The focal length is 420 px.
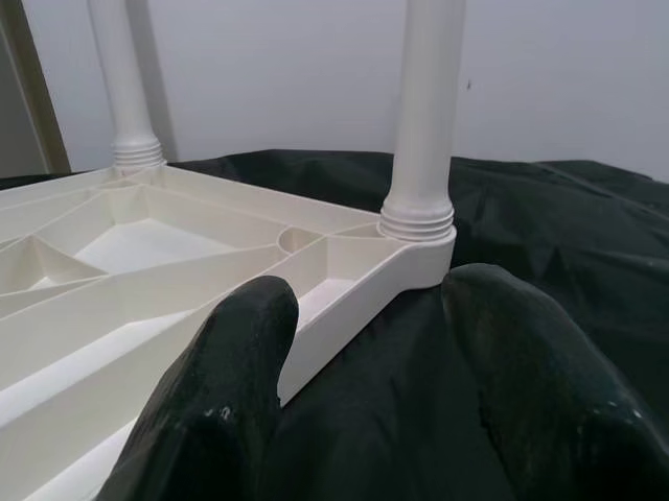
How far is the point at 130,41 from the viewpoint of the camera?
431 mm

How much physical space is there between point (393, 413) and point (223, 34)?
0.47m

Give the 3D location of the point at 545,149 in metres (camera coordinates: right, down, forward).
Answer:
(0.279, -0.127, 0.560)

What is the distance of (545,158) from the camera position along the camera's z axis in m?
0.56

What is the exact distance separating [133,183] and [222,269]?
208mm

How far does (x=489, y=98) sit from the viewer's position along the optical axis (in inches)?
21.13

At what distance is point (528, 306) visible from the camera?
7.2cm

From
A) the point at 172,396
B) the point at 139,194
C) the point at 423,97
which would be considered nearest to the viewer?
the point at 172,396

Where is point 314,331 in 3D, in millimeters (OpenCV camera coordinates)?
(-9, 39, 193)

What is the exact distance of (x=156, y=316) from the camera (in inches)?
9.58

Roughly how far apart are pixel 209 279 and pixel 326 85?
0.34 m

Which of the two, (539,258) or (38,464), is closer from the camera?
(38,464)

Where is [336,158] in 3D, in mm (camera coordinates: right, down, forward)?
(2, -104, 506)

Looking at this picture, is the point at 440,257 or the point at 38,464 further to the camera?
the point at 440,257

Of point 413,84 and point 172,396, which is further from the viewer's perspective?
point 413,84

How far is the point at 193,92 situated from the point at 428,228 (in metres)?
0.39

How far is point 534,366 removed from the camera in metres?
0.06

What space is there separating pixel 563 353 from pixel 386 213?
0.21m

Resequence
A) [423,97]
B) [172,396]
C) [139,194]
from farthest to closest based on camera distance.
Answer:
[139,194], [423,97], [172,396]

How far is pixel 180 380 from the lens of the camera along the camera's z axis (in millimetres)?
62

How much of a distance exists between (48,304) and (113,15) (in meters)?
0.34

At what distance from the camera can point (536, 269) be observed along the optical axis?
281 millimetres

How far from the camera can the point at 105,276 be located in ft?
0.76
